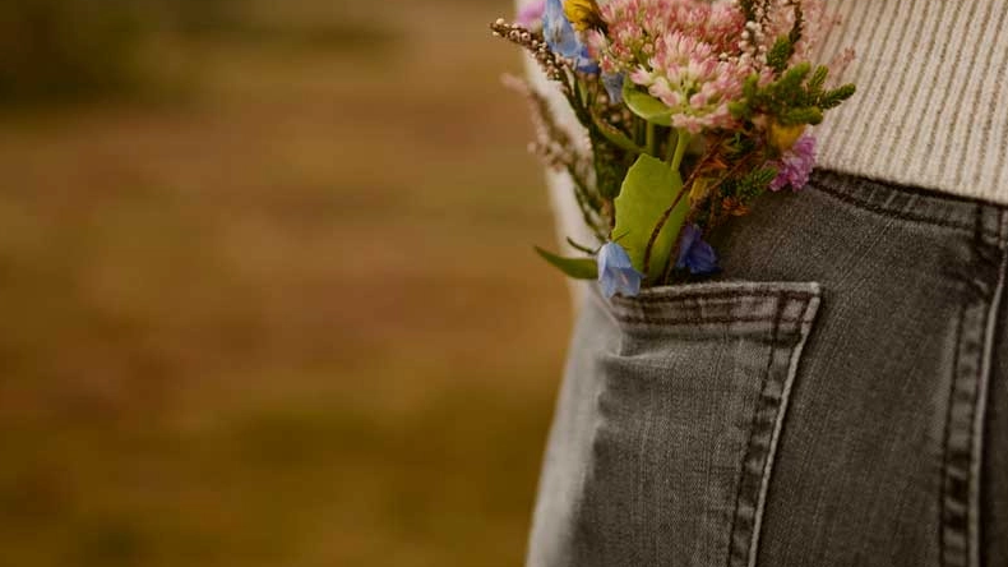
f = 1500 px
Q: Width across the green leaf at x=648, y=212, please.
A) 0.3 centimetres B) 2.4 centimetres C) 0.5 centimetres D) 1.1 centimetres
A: B
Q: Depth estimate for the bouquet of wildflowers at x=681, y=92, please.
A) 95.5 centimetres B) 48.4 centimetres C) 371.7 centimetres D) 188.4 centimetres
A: B
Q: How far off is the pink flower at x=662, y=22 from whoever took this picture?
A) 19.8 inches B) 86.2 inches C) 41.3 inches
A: A
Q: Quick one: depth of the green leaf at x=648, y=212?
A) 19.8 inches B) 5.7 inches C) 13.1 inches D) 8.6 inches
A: A
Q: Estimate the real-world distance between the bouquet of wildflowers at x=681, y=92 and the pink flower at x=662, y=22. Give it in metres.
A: 0.031 metres
